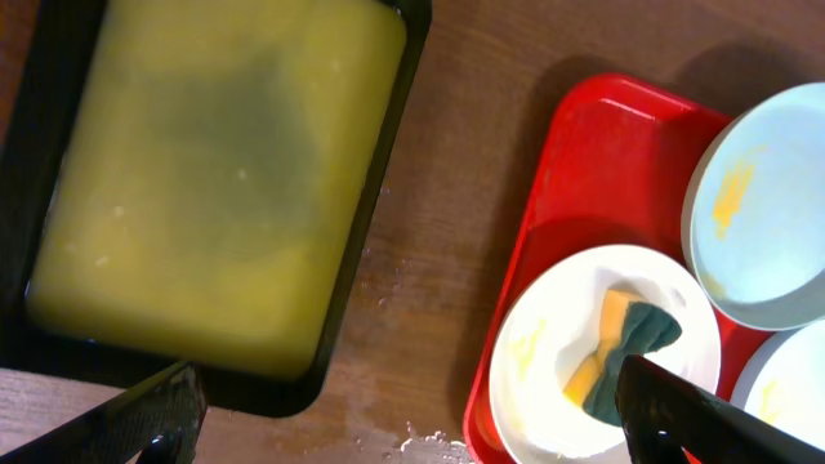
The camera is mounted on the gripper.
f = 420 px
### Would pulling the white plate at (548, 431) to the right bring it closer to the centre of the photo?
No

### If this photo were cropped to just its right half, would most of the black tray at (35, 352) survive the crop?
No

